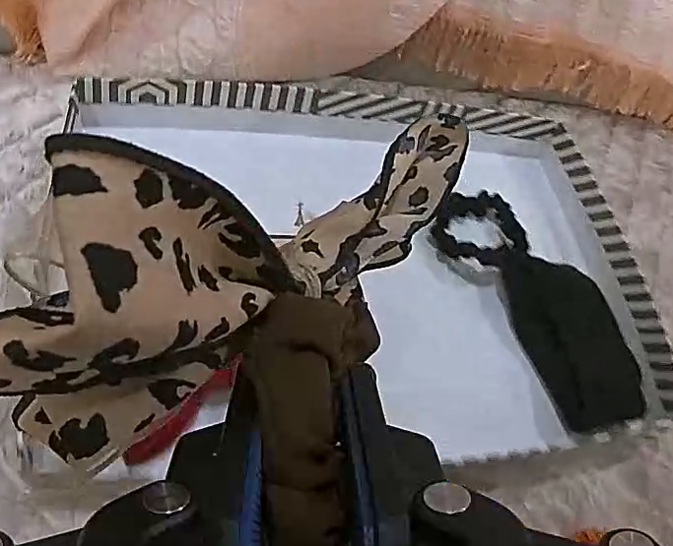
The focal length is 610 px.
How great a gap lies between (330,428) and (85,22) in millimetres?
346

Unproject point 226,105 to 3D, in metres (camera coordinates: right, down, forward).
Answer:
(-0.066, -0.101, 0.354)

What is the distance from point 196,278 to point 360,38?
0.323m

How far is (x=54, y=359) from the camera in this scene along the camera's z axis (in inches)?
3.70

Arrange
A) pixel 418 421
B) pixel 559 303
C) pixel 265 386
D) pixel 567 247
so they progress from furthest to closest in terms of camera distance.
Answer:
pixel 567 247
pixel 559 303
pixel 418 421
pixel 265 386

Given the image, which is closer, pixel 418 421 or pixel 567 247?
pixel 418 421

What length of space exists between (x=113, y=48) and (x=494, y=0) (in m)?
0.266

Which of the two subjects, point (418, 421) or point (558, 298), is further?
point (558, 298)

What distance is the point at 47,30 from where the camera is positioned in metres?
0.358

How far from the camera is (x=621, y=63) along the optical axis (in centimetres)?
45.5

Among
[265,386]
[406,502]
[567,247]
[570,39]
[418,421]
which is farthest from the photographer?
[570,39]

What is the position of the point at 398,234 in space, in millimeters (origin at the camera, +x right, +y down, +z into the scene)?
(15, -9, 145)

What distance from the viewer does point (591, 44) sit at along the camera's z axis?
17.07 inches

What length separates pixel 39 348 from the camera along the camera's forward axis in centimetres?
9.2

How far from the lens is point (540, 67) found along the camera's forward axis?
1.443ft

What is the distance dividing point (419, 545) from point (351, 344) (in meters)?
0.058

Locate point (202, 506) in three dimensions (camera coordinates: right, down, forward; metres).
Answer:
(-0.018, 0.033, 0.079)

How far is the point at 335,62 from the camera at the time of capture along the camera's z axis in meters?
0.404

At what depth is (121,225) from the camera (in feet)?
0.330

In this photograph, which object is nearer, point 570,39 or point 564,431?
point 564,431

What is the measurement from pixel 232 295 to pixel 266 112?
10.59 inches

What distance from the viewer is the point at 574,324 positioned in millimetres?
311

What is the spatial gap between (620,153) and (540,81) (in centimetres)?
10.1
